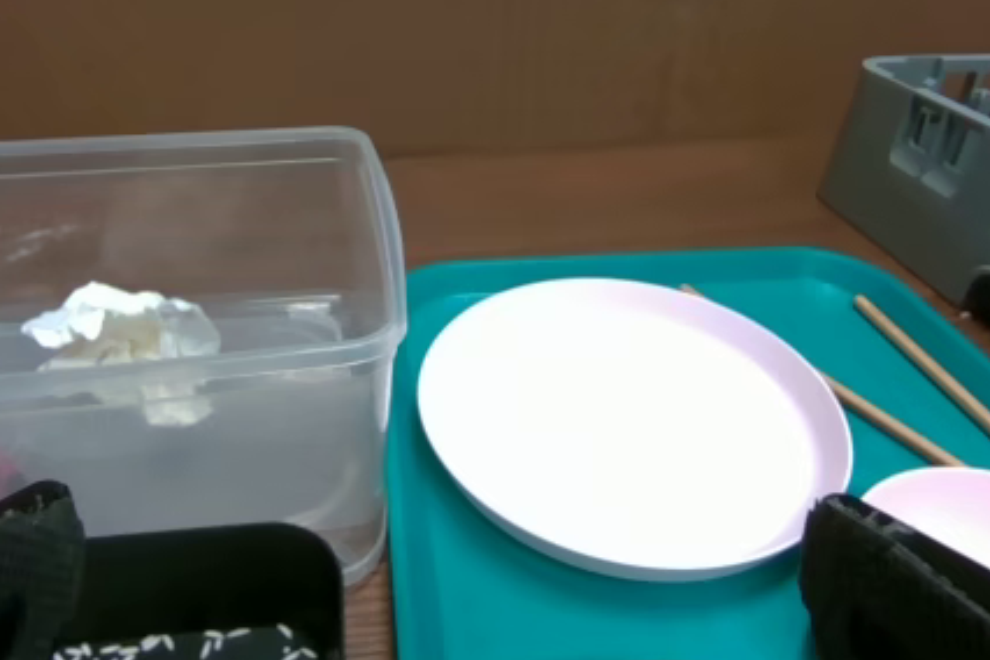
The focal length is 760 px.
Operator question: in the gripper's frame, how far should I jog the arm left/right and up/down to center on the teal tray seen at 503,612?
right 2.1 centimetres / down 15.8 centimetres
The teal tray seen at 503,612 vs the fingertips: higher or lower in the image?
lower
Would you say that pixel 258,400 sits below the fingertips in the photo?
no
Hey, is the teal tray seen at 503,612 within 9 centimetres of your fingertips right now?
no
